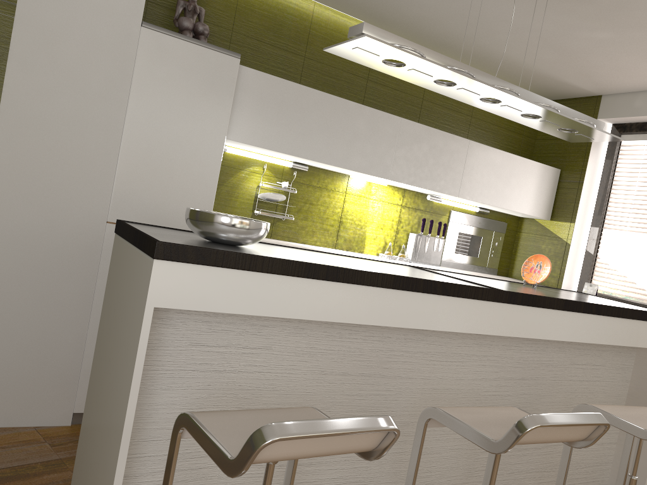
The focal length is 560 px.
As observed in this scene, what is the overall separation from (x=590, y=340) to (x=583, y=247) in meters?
2.10

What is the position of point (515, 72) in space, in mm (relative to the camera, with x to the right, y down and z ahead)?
(1475, -1305, 4309)

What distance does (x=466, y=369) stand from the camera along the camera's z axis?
8.59 feet

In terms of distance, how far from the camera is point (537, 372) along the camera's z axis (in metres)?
2.87

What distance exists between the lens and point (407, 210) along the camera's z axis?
435 cm

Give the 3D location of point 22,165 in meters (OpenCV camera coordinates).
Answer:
(-1.40, -0.36, 2.61)

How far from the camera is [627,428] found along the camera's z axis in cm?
215

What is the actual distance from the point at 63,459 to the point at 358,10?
3078mm

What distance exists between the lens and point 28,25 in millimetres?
2552

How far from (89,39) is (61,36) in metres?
0.12

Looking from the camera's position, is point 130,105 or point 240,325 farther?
point 130,105

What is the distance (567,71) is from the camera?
4041mm

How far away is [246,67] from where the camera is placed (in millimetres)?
3221

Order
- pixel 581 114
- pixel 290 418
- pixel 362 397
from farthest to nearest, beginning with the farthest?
1. pixel 581 114
2. pixel 362 397
3. pixel 290 418

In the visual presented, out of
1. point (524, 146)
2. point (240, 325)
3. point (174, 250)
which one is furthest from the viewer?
point (524, 146)

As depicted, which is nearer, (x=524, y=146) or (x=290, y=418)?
(x=290, y=418)

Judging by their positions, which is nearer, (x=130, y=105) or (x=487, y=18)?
(x=130, y=105)

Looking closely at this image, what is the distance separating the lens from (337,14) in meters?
3.84

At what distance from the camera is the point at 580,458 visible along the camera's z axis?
10.4ft

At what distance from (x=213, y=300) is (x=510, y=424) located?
3.45 feet

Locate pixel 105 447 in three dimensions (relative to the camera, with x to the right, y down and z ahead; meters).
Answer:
(-0.71, 0.67, 1.82)

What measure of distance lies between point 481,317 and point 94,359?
156 centimetres

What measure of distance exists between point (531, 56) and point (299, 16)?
5.34 ft
